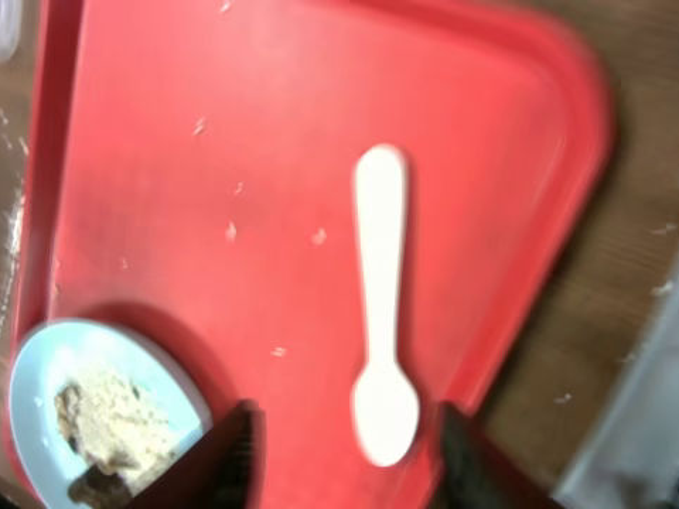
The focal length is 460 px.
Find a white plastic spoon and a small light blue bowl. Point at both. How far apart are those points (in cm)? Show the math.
White plastic spoon: at (385, 400), depth ≈ 24.0 cm
Small light blue bowl: at (74, 344), depth ≈ 31.5 cm
Offset in the image plane ≈ 20.9 cm
Depth offset = 31.5 - 24.0 = 7.5 cm
Distance = √(offset in the image plane² + depth offset²) = √(20.9² + 7.5²) = 22.2 cm
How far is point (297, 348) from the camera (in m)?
0.258
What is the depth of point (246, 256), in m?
0.258
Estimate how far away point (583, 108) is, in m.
0.180
